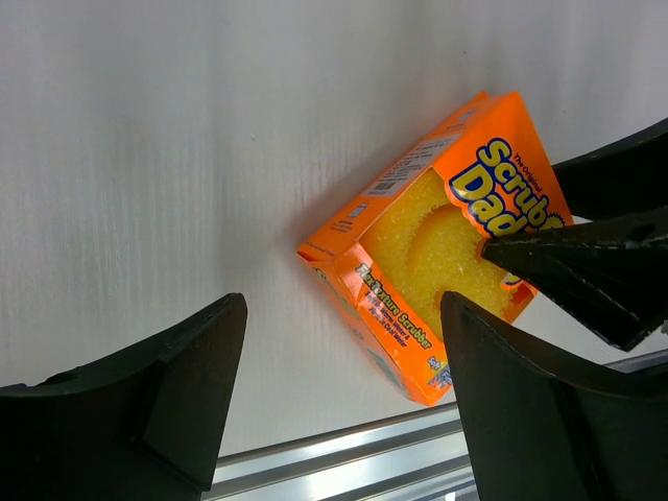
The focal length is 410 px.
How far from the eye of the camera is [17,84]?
154mm

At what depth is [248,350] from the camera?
0.209m

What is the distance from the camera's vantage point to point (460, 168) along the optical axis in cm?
19.3

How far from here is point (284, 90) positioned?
0.635 feet

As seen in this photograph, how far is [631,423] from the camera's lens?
0.160ft

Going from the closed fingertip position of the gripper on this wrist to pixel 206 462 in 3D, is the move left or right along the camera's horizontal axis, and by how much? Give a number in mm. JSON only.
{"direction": "left", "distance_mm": 37}

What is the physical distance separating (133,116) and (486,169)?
0.532 ft

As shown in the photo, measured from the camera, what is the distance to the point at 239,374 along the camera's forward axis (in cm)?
20.9

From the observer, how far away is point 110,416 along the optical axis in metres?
0.067

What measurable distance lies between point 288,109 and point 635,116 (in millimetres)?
263

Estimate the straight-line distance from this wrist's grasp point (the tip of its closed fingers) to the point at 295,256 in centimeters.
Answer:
6.8

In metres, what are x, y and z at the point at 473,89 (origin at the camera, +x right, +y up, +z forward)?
(0.078, 0.094, 0.236)

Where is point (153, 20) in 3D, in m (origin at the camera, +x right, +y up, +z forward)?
(-0.077, 0.096, 0.168)

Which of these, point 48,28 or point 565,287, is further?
point 565,287

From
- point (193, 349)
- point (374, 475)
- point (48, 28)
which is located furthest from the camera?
point (374, 475)

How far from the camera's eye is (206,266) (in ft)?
0.635

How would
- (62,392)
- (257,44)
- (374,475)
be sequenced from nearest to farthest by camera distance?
(62,392), (257,44), (374,475)

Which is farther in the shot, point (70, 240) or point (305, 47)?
point (305, 47)

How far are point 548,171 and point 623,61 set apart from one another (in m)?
0.140

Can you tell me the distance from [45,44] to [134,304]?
0.359 ft

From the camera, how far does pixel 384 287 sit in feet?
0.611

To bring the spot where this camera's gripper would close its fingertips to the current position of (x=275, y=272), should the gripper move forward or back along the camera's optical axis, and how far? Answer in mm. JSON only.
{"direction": "forward", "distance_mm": 58}

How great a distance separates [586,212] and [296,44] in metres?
0.185

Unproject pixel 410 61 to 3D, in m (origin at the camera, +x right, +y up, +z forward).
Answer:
(0.038, 0.102, 0.217)

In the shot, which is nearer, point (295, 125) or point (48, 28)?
point (48, 28)

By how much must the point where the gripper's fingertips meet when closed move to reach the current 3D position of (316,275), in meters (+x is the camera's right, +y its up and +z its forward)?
(-0.012, 0.007, 0.053)

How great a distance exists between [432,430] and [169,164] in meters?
0.227
